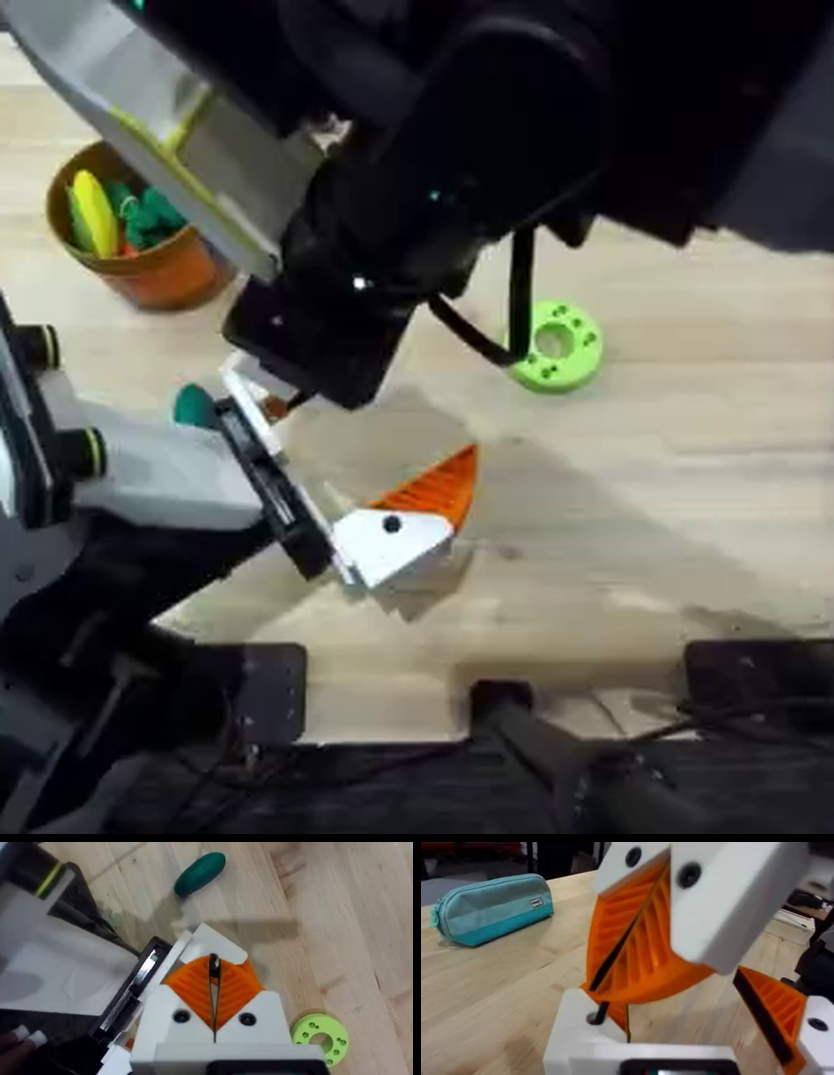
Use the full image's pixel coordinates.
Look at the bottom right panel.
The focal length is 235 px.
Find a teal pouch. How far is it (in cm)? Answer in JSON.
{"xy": [490, 906], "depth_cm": 42.3}
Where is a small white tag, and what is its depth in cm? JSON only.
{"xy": [536, 902], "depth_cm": 49.3}
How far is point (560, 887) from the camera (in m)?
0.70
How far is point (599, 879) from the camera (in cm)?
15.3
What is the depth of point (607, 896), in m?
0.15
